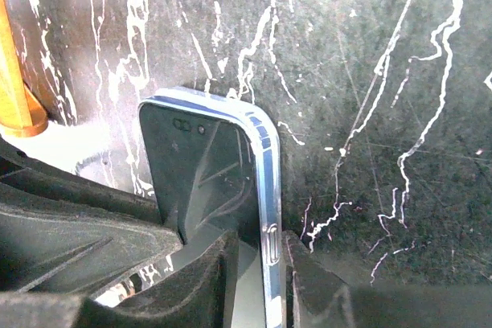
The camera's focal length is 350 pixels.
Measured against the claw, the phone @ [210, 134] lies left.
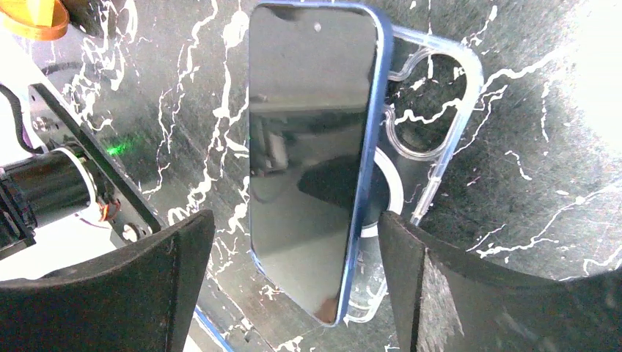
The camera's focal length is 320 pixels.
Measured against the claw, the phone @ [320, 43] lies right.
